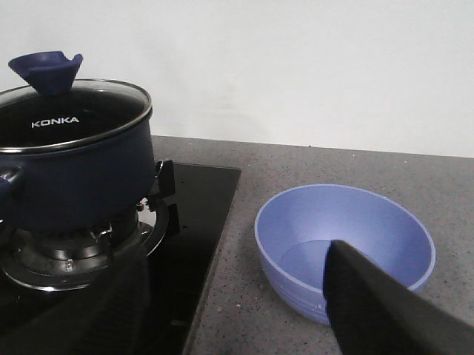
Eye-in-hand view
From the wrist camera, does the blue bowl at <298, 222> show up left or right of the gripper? right
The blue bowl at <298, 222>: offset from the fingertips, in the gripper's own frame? 0.065 meters right, 0.114 meters down, 0.237 meters forward
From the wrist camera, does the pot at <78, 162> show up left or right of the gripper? left
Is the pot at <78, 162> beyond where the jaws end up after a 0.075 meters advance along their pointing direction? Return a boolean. true
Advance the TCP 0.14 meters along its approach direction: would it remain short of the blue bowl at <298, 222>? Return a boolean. true
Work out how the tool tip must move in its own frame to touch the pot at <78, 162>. 0.128 meters left, 0.027 meters down, 0.181 meters forward
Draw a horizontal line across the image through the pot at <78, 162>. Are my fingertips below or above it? below
